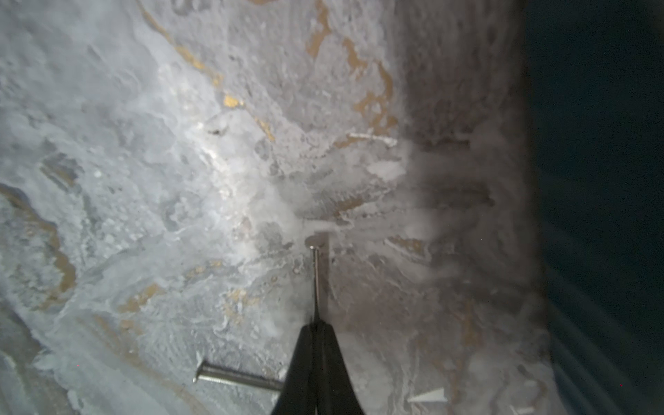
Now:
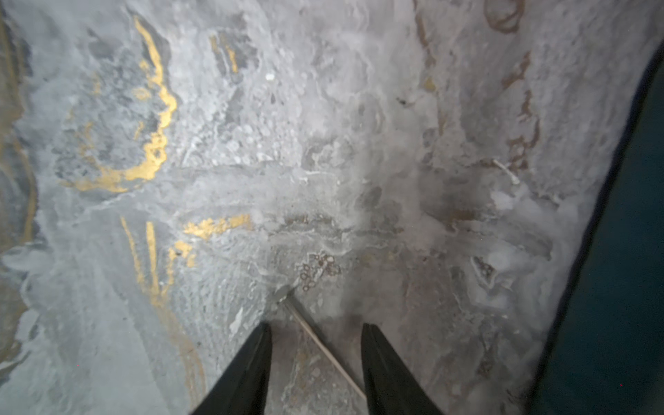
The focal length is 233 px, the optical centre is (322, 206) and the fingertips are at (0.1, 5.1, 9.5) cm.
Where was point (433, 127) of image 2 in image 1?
[261, 137]
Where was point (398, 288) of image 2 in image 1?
[321, 294]
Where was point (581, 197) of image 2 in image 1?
[497, 117]
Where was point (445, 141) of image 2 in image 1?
[282, 145]
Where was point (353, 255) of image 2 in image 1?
[260, 282]
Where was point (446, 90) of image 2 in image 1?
[251, 97]
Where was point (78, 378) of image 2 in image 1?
out of view
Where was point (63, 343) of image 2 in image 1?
[101, 405]
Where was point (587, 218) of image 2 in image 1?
[521, 137]
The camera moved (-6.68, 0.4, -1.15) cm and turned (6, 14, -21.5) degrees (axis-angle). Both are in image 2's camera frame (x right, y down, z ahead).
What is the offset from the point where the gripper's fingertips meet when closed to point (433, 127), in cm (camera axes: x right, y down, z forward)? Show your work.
Same point in image 1: (261, 137)
Lens distortion: small
With the camera's turn undone = (261, 137) rotated by (-6, -14, 21.5) degrees = (227, 129)
Shift in x = 227 - 433 = -206 px
Pixels from centre = 227 - 322 = -95 px
Depth = (focal length * move right - pixels from centre * move ahead) / shift = (233 * (-6.68) - (-95) * (-1.15)) / (-206) = (-1556.44 - 109.25) / (-206) = -1665.69 / (-206) = 8.1 cm
Right of the camera ~ 3.9 cm
Down from the camera ~ -2.6 cm
From the fingertips = (right, down, depth) - fingertips = (3.9, -2.6, 8.1) - (0.1, 5.1, 9.5) = (3.8, -7.7, -1.4) cm
If I closed now, would that point be between the fingertips? no
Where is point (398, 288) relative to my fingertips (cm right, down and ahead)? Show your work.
Same point in image 1: (321, 294)
Lens distortion: small
With the camera's turn undone = (321, 294) rotated by (-6, -14, 21.5) degrees = (222, 310)
Shift in x = 222 - 398 = -176 px
Pixels from centre = 222 - 322 = -100 px
Depth = (focal length * move right - pixels from centre * move ahead) / shift = (233 * (-6.68) - (-100) * (-1.15)) / (-176) = (-1556.44 - 115) / (-176) = -1671.44 / (-176) = 9.5 cm
Right of the camera ~ 3.1 cm
Down from the camera ~ 3.2 cm
From the fingertips = (right, down, depth) - fingertips = (3.1, 3.2, 9.5) - (0.1, 5.1, 9.5) = (3.0, -1.9, 0.0) cm
If I closed now, would that point be between the fingertips? maybe
